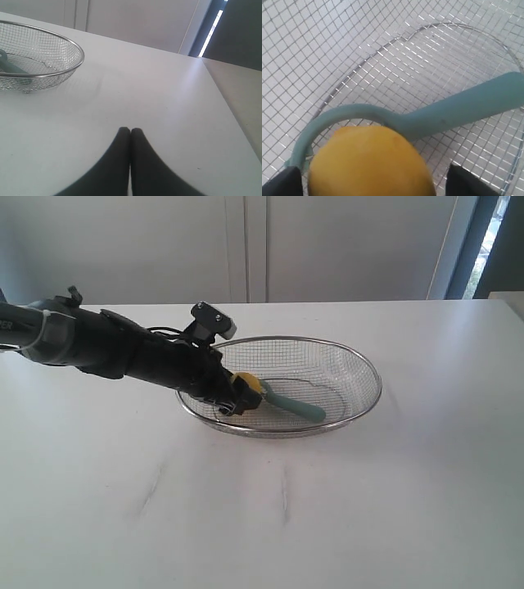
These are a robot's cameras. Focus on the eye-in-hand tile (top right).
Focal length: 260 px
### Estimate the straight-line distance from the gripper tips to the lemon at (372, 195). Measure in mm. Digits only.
28

